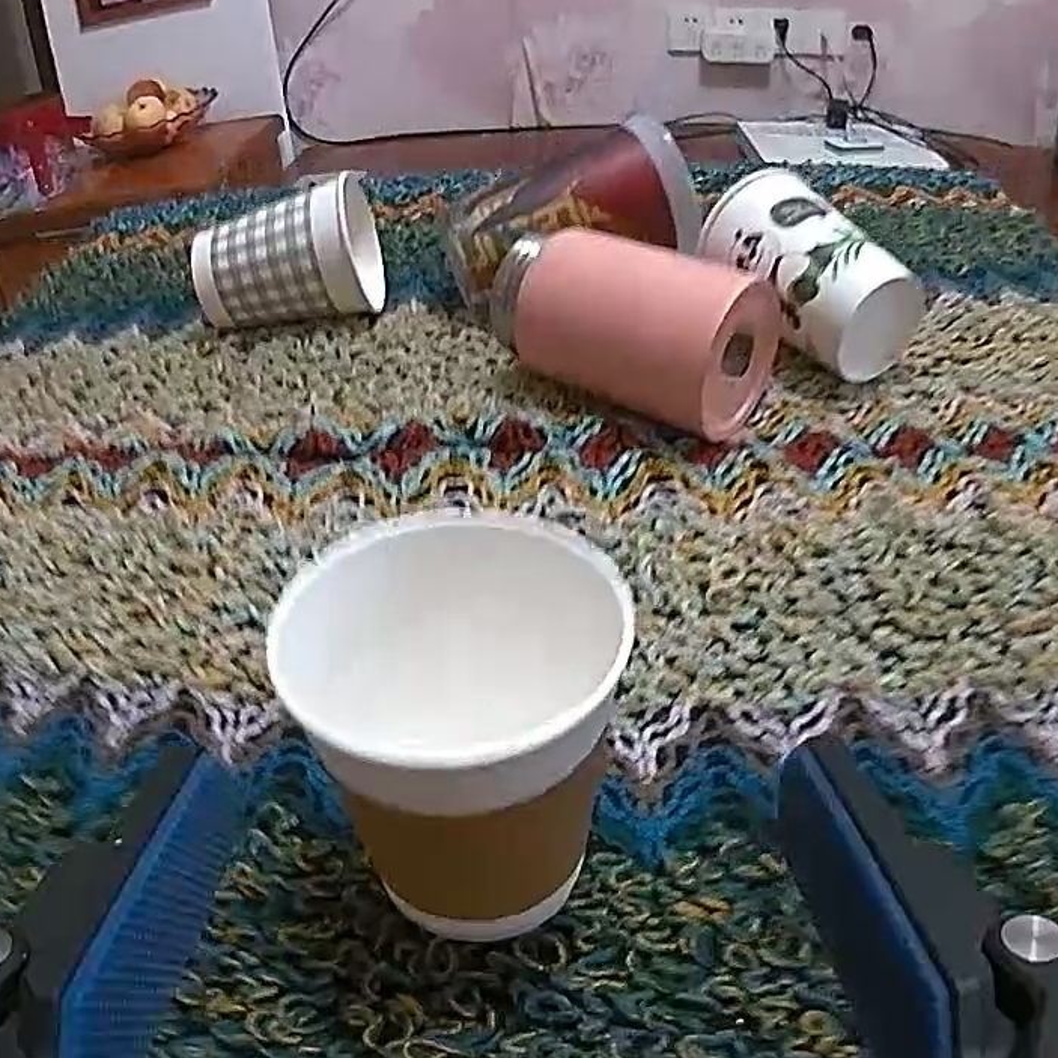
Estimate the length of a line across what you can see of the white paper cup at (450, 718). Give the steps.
Physical size: about 6.4 cm
Endpoints: (271, 677), (604, 754)
Size in pixels = sqrt((604 - 271)^2 + (754 - 677)^2) = 342 px
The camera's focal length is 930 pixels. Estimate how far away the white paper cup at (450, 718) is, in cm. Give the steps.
Distance from the camera = focal length * physical size / size in pixels = 930 * 6.4 / 342 = 17.4 cm
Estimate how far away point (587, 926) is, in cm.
21.0
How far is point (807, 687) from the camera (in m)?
0.257
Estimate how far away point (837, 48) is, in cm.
149.3
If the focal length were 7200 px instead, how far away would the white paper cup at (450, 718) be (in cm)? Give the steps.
Distance from the camera = focal length * physical size / size in pixels = 7200 * 6.4 / 342 = 134.7 cm
